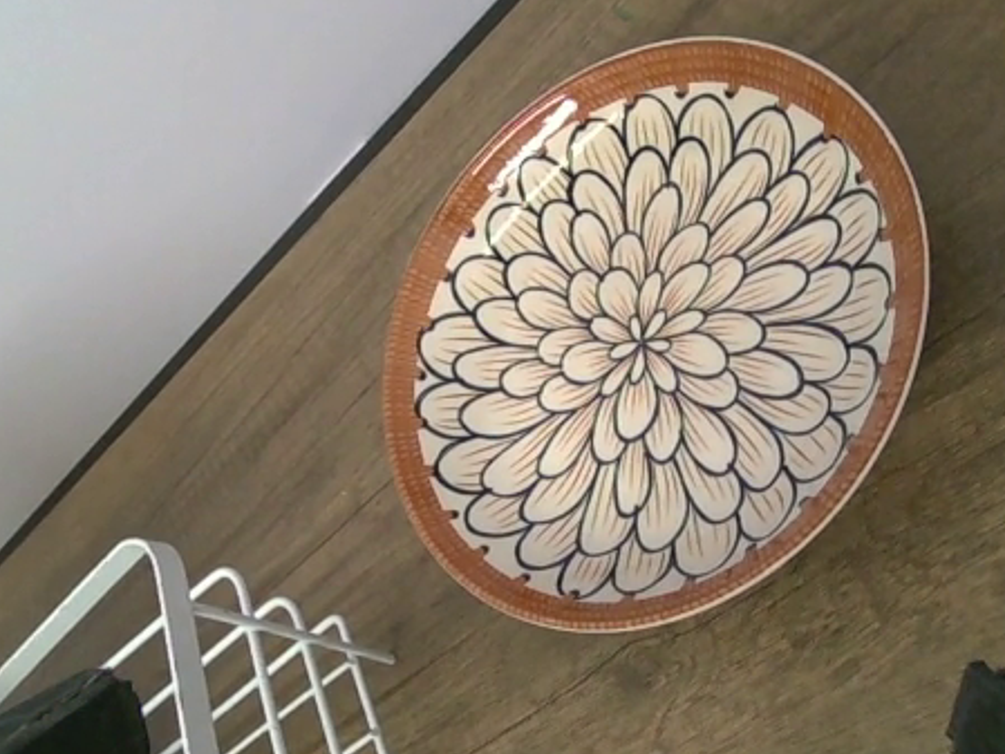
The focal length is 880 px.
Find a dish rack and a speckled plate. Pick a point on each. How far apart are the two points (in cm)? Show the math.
Dish rack: pixel (195, 607), depth ≈ 27.3 cm
Speckled plate: pixel (659, 323), depth ≈ 31.4 cm
Offset across the image ≈ 17.7 cm
Depth offset = 31.4 − 27.3 = 4.1 cm
Total distance = √(offset across the image² + depth offset²) = √(17.7² + 4.1²) = 18.2 cm
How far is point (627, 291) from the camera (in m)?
0.326
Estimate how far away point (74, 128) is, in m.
0.429
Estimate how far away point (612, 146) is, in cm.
33.7
